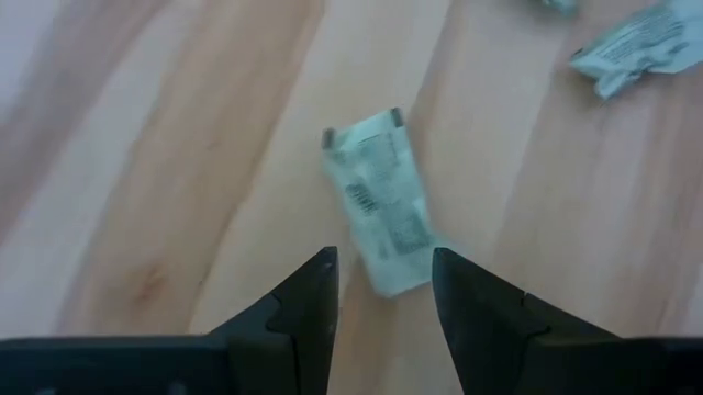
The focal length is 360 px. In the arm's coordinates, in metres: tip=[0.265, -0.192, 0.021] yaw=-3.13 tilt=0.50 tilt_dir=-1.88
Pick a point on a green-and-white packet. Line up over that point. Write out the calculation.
Green-and-white packet: pixel (369, 162)
Where the gripper would land: (377, 260)
Offset right in the image: about -0.003 m
Offset up in the image: about 0.034 m
Image right, in the arm's axes = (cos(yaw), sin(yaw)) = (cos(-3.13), sin(-3.13)) = (-1.000, -0.012)
Image up, in the arm's axes = (-sin(yaw), cos(yaw)) = (0.012, -1.000)
Move = offset right * image right + offset up * image up = -0.003 * (-1.000, -0.012) + 0.034 * (0.012, -1.000) = (0.003, -0.034) m
New position = tip + move = (0.265, -0.192) + (0.003, -0.034) = (0.268, -0.226) m
Distance to move = sqrt(0.003^2 + (-0.034)^2) = 0.034 m
Lined up before moving (within 0.02 m)? 0.034 >= 0.02, so no
